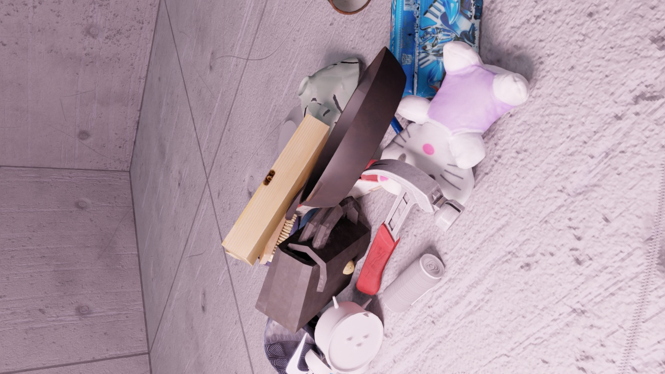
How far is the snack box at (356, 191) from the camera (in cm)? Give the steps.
Edges: (295, 210), (376, 160)
Actual size across the line of sight ≈ 17.2 cm
Size in the image = sqrt((376 - 295)^2 + (210 - 160)^2) = 95 px
Focal length ≈ 480 px
Depth = focal length * actual size / size in the image = 480 * 17.2 / 95 = 86.9 cm
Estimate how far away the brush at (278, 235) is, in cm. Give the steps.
Edges: (296, 214), (259, 264)
Actual size across the line of sight ≈ 11.6 cm
Size in the image = sqrt((296 - 259)^2 + (264 - 214)^2) = 62 px
Depth = focal length * actual size / size in the image = 480 * 11.6 / 62 = 89.8 cm
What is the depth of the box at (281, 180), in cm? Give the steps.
Edges: (324, 122), (235, 258)
Actual size across the line of sight ≈ 28.8 cm
Size in the image = sqrt((324 - 235)^2 + (258 - 122)^2) = 163 px
Depth = focal length * actual size / size in the image = 480 * 28.8 / 163 = 84.8 cm
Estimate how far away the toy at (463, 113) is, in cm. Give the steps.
Edges: (518, 73), (444, 197)
Actual size across the line of sight ≈ 18.1 cm
Size in the image = sqrt((518 - 444)^2 + (197 - 73)^2) = 144 px
Depth = focal length * actual size / size in the image = 480 * 18.1 / 144 = 60.3 cm
